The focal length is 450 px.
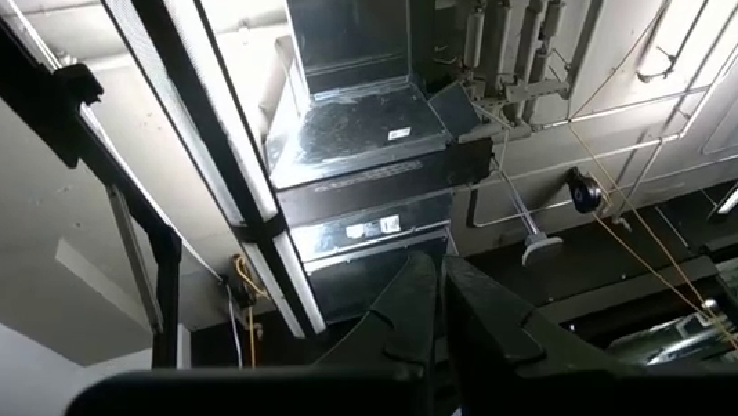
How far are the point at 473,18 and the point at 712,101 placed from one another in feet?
7.98

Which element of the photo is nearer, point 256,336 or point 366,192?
point 366,192

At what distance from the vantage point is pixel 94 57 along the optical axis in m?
2.17

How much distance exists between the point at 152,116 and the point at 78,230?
36.61 inches

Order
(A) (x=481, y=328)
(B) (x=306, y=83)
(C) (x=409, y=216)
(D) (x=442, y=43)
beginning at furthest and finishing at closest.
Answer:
(C) (x=409, y=216)
(D) (x=442, y=43)
(B) (x=306, y=83)
(A) (x=481, y=328)

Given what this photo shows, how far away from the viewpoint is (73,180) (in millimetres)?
2553

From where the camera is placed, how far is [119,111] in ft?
7.92

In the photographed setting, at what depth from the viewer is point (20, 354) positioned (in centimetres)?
318.7

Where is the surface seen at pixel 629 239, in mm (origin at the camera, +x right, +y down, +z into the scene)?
(2588, 318, 4257)

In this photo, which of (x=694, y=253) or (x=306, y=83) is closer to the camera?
(x=306, y=83)

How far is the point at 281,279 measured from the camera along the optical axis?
2.34 metres

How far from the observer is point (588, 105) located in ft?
9.99

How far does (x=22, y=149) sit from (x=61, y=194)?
33.9 cm

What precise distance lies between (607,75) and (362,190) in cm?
182.1

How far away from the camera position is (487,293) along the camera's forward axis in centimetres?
8.1

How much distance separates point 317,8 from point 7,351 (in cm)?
313.2

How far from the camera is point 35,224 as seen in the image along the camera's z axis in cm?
271.6

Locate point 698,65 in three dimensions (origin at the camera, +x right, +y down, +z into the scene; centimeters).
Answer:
(230.9, -99.7, 291.9)

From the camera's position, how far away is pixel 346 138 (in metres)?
2.16

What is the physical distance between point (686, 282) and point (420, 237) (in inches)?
103.06

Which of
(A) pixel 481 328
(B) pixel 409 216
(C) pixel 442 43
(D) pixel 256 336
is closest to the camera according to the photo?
(A) pixel 481 328

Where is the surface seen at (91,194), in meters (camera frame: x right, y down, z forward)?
(-1.575, -0.081, 2.658)
